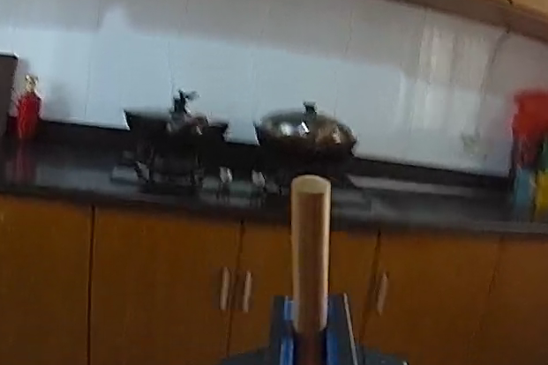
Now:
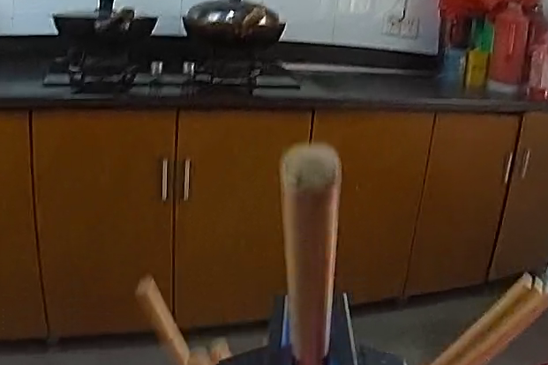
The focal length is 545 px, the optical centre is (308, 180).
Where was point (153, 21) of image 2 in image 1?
[225, 127]
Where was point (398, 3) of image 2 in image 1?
[471, 121]
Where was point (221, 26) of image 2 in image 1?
[294, 139]
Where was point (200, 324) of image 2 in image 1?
out of view
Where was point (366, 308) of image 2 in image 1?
out of view
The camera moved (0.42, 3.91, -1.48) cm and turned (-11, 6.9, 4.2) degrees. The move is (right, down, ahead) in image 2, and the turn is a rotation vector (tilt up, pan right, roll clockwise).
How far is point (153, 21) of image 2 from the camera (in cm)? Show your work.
In image 1: (225, 127)
Lens distortion: too large to triangulate
Depth ≈ 145.8 cm
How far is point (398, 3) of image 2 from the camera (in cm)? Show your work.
In image 1: (471, 121)
Lens distortion: too large to triangulate
Depth ≈ 209.1 cm
